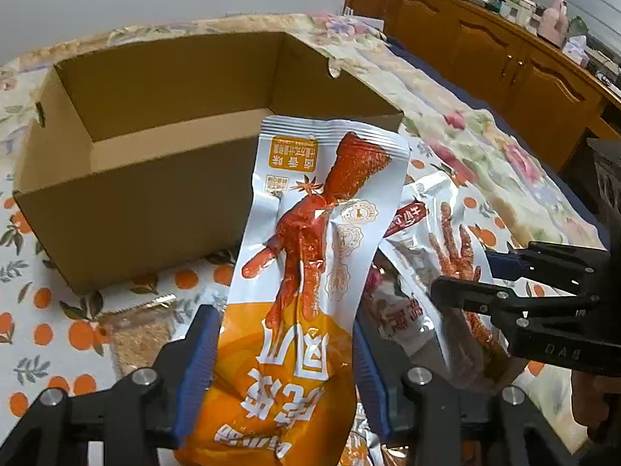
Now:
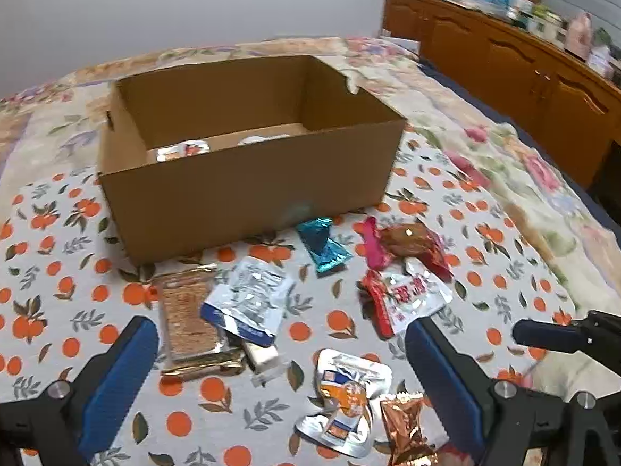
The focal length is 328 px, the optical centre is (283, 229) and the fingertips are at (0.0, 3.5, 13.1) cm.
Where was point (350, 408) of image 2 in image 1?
[351, 464]
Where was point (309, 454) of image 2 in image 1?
out of view
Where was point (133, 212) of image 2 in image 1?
[65, 234]
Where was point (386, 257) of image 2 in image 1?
[376, 274]
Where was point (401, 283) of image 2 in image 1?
[397, 306]
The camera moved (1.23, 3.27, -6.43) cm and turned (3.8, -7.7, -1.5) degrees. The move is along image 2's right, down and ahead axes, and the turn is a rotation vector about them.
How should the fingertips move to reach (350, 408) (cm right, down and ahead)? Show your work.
Match in image 1: (351, 464)
Lens distortion: too large to triangulate
Estimated depth ≈ 22.1 cm
Right of the camera ≈ 5.2 cm
Down from the camera ≈ 13.7 cm
Offset = (right, down, depth) - fingertips = (5.2, 13.7, 22.1) - (0.0, 3.5, 13.1) = (5.2, 10.2, 9.0) cm
Would the fingertips close on that exact spot? no
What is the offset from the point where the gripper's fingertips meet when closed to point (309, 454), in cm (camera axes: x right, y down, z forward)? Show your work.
Match in image 1: out of view, so can't triangulate
Estimated depth ≈ 20.7 cm
Right of the camera ≈ 2.0 cm
Down from the camera ≈ 17.2 cm
Offset = (right, down, depth) - fingertips = (2.0, 17.2, 20.7) - (0.0, 3.5, 13.1) = (2.0, 13.7, 7.6) cm
Would the fingertips close on that exact spot? no
